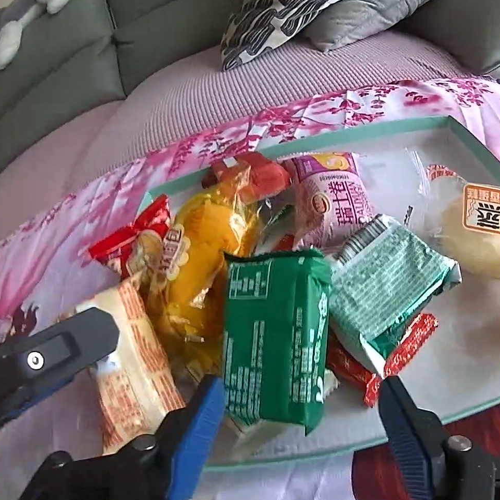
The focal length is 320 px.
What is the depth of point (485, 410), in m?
0.143
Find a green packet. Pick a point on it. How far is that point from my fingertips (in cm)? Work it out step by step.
Where the fingertips would meet: at (300, 384), depth ≈ 12.9 cm
Green packet: at (279, 292), depth ≈ 13.2 cm
Ahead = object depth − fingertip depth = 13.2 − 12.9 = 0.3 cm
Right of the fingertips ≈ -0.9 cm
Down from the fingertips ≈ -3.8 cm
Total distance = √(ahead² + right² + down²) = √(0.3² + (-0.9)² + (-3.8)²) = 3.9 cm
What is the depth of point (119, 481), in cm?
5.3
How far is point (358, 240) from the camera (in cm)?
15.7
